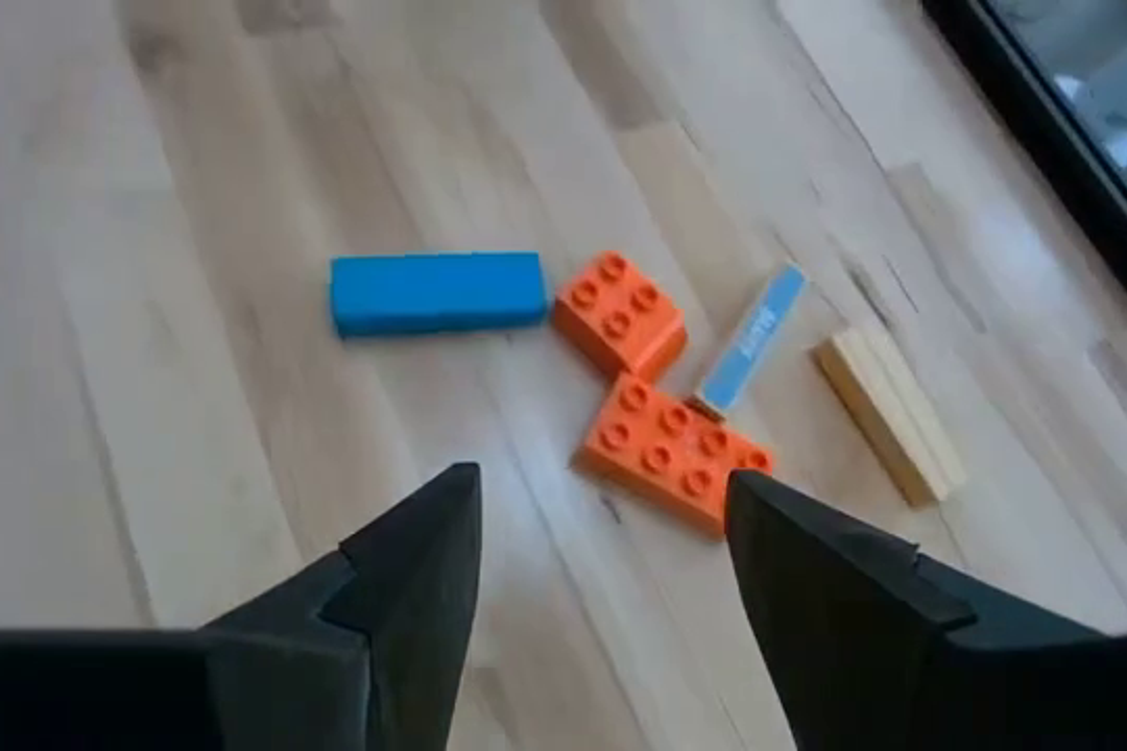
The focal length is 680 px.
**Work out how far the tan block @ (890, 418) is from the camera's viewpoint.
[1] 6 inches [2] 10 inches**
[2]

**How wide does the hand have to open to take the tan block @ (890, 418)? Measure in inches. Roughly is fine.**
1 inch

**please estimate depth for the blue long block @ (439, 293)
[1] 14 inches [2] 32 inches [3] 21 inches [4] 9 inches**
[4]

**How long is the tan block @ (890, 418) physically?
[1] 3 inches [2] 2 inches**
[1]

